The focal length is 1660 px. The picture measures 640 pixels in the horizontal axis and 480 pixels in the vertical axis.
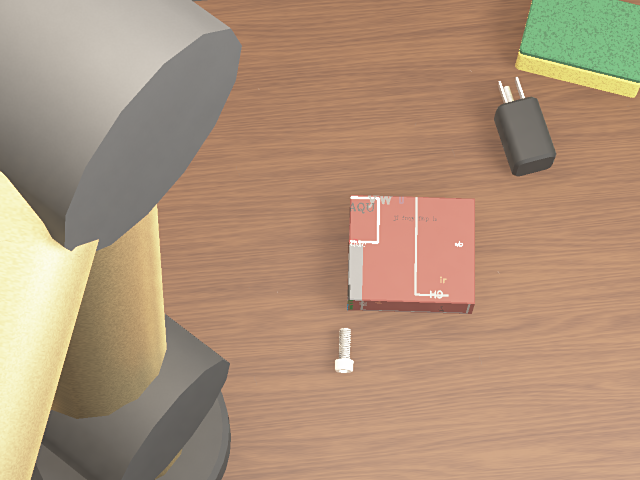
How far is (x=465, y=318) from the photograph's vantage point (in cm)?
114.7

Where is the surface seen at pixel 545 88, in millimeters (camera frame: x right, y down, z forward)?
(164, -110, 1204)

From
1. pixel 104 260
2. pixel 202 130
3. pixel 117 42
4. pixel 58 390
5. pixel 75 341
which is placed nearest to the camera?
pixel 117 42

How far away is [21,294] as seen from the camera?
59.3 cm

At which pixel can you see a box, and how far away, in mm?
(411, 254), 1135 mm

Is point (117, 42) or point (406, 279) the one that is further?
point (406, 279)

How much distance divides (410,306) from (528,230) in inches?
4.14

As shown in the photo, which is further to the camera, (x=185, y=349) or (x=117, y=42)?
(x=185, y=349)

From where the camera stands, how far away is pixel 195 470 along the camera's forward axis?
42.41 inches

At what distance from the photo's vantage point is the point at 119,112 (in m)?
0.559

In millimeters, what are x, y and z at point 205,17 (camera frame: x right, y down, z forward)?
(-41, -80, 596)

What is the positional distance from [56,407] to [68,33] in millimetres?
371

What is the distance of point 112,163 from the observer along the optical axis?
22.94 inches

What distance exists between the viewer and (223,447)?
108.4 cm

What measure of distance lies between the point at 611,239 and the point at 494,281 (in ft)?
0.292

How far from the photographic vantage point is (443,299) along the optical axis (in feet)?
3.691

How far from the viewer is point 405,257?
113.5cm

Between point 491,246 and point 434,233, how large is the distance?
0.049m
